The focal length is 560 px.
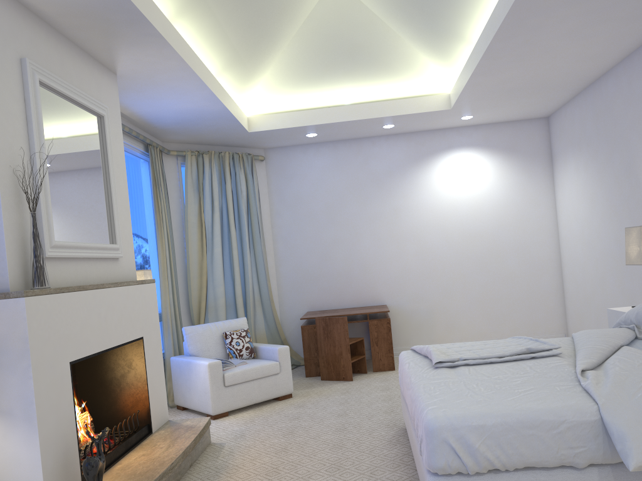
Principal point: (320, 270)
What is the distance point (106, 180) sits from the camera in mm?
3356

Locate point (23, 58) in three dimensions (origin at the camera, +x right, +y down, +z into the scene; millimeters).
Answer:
(-1394, -993, 2601)

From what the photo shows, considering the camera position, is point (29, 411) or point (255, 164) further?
point (255, 164)

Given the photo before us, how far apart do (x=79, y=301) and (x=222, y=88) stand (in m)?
2.48

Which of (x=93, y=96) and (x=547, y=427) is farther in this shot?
(x=93, y=96)

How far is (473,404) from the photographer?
2.22 metres

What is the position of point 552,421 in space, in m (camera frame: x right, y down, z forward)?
(0.86, 0.56, 2.05)

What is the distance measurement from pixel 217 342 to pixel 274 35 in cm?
265

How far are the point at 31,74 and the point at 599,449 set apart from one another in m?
2.93

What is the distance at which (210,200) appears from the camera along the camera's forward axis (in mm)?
5798

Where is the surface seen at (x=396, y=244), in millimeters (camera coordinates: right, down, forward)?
(852, -290, 6260)

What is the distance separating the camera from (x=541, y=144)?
6120mm

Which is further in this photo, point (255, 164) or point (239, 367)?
point (255, 164)

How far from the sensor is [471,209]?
20.3ft

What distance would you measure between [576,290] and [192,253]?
3.98 metres

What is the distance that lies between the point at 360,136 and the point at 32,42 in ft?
12.9

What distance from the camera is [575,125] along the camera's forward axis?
540cm

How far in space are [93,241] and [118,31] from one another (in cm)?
116

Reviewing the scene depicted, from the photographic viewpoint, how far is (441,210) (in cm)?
621

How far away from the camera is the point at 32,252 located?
246 cm

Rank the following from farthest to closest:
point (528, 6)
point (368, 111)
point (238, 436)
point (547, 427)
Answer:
point (368, 111) > point (238, 436) > point (528, 6) > point (547, 427)

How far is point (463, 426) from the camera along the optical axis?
6.82ft

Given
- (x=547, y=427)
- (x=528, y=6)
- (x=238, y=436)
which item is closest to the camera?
(x=547, y=427)
